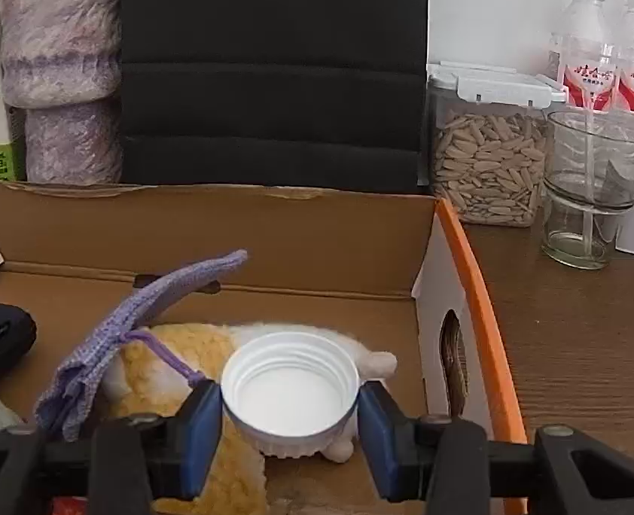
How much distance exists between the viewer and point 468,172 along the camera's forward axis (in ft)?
1.472

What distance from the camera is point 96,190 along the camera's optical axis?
334 millimetres

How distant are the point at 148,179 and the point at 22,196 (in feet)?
0.480

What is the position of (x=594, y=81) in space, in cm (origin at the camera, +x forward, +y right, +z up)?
(44.2, 25.1, 15.7)

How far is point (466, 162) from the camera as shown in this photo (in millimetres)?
444

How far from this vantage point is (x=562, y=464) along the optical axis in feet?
0.256

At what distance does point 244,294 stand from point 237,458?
0.184m

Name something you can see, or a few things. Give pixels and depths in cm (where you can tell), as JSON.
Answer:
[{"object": "glass", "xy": [591, 191]}, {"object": "seed jar", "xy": [493, 153], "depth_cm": 43.7}, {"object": "box", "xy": [471, 320], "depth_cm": 22.0}, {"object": "white jar lid", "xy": [289, 389], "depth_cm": 14.2}, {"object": "yellow-and-white plush toy", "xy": [229, 471], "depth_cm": 16.9}]

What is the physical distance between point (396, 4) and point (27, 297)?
0.335m

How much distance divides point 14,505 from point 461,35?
0.532 meters

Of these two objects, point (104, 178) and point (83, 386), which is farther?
point (104, 178)

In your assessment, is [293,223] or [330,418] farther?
[293,223]

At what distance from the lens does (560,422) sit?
0.836 ft

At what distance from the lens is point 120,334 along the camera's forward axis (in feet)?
0.608

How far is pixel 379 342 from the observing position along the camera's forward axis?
0.312 m

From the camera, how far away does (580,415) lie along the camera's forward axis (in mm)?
258

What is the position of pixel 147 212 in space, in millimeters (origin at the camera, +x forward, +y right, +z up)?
(337, -105, 28)
